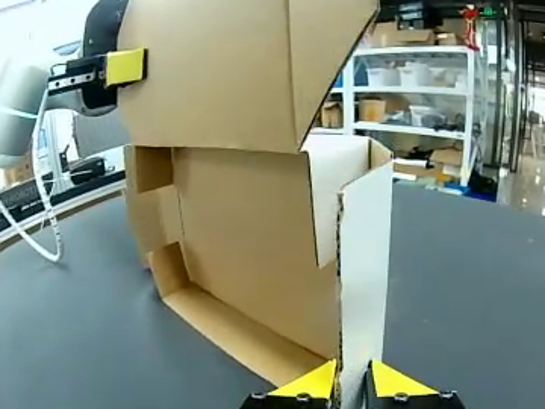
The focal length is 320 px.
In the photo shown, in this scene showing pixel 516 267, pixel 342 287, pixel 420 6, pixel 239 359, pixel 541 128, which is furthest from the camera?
pixel 541 128

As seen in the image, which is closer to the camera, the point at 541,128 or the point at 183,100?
the point at 183,100

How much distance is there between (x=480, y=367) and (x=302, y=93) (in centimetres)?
18.5

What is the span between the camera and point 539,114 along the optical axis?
3378mm

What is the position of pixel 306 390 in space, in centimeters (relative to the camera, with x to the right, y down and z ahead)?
(0.8, 5.5, 8.4)

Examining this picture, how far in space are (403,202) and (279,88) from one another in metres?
0.421

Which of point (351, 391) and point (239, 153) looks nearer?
point (351, 391)

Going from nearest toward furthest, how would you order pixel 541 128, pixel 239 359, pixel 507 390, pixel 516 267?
pixel 507 390
pixel 239 359
pixel 516 267
pixel 541 128

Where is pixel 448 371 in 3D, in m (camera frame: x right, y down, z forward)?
(0.102, 0.100, 0.151)

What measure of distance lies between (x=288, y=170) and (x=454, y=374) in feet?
0.509

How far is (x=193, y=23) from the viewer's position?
134 mm

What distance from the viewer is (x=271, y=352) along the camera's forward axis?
19.7 cm

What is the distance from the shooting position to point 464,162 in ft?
7.162

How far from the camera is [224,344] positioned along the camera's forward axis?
210mm

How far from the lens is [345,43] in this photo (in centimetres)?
7.2

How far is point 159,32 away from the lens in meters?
0.165

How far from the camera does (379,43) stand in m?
2.488

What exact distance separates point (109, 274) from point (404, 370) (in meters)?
0.328

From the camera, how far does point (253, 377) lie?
177 mm

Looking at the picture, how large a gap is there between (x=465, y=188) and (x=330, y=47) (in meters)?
2.579

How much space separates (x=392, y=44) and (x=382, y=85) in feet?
1.304

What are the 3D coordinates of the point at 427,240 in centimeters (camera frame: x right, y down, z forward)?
(17.4, 3.8, 32.8)

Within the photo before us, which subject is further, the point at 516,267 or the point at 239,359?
the point at 516,267
